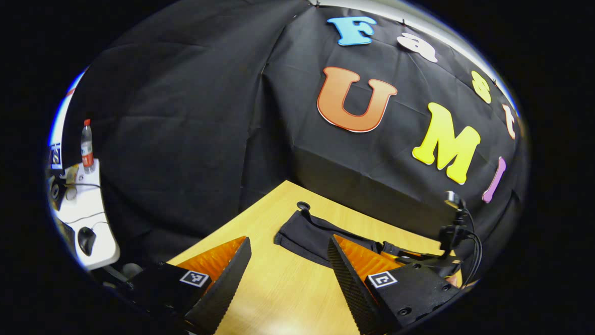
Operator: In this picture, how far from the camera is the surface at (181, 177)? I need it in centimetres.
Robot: 55.0cm
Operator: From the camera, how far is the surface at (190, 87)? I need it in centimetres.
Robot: 41.9cm
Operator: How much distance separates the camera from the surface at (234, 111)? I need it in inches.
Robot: 23.8in
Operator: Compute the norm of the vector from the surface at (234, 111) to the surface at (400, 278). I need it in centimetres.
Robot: 72.0cm
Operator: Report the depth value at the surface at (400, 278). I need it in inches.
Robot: 2.1in
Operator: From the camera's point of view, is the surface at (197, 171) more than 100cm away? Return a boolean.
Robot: false
